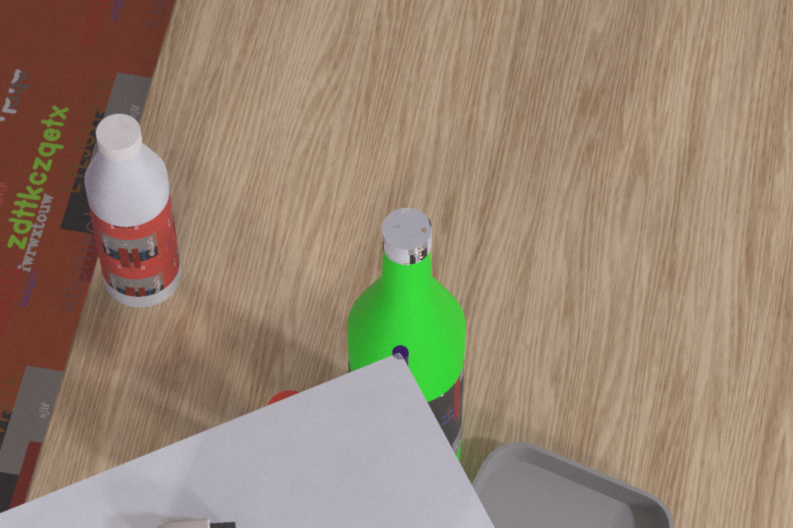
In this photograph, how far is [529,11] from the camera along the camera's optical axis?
193.6 cm

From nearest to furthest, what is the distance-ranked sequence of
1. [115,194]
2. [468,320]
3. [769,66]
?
[115,194] < [468,320] < [769,66]

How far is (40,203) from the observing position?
8.519 feet

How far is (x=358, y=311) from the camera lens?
5.091 feet

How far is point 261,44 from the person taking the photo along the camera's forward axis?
191.9cm

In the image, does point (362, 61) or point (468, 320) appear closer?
point (468, 320)

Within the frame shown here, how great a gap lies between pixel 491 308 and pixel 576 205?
0.112 meters

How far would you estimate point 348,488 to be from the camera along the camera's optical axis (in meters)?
1.154

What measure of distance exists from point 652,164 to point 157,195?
39.8 cm

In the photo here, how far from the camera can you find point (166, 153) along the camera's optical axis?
186.4 cm

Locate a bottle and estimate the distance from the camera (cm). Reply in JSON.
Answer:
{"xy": [132, 215], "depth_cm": 168.9}

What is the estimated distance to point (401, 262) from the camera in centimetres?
147.4

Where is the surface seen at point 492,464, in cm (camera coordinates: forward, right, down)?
(170.6, 6.7, 13.9)

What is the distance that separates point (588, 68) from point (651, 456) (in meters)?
0.342

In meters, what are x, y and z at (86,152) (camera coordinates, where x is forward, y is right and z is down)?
(2.632, -0.333, -0.120)

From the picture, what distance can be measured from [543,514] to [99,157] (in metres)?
0.393

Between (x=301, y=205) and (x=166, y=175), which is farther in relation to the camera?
(x=301, y=205)

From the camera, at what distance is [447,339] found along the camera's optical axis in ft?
5.067
